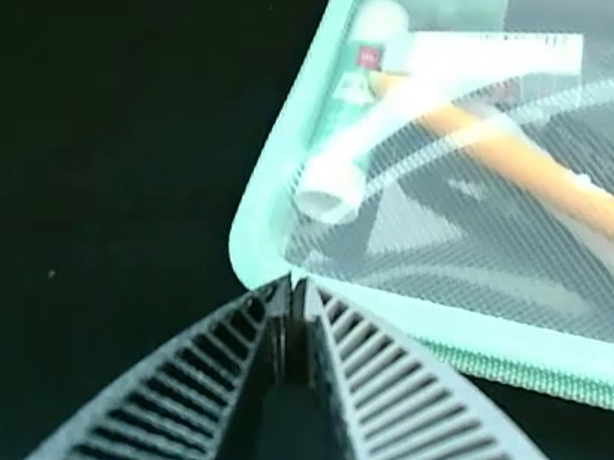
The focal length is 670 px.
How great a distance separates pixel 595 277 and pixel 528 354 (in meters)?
0.032

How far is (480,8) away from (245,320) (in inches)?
6.91

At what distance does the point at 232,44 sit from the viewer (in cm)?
27.1

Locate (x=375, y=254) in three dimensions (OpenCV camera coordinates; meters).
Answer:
(0.021, 0.008, 0.206)

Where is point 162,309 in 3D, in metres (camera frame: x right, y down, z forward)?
(-0.045, 0.025, 0.216)

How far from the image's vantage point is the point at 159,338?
0.211 m

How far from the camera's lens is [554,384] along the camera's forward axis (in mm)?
173

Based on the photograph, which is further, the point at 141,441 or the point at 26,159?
the point at 26,159

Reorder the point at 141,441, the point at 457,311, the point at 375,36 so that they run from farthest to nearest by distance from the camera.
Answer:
1. the point at 375,36
2. the point at 457,311
3. the point at 141,441

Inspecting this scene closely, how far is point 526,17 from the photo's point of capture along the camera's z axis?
241 millimetres

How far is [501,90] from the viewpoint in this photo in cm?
22.6

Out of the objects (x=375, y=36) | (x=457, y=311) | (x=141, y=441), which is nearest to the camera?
(x=141, y=441)

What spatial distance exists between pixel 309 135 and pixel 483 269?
2.98 inches

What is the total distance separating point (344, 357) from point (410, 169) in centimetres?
11.8

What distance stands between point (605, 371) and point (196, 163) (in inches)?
5.88

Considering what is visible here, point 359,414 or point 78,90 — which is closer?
point 359,414

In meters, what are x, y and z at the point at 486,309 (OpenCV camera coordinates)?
(0.051, 0.023, 0.188)

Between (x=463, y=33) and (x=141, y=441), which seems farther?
(x=463, y=33)

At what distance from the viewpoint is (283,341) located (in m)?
0.130

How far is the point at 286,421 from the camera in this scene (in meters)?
0.190

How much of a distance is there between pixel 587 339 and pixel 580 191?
1.89 inches

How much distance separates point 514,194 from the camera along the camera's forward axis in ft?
0.672

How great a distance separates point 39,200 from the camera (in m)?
0.251
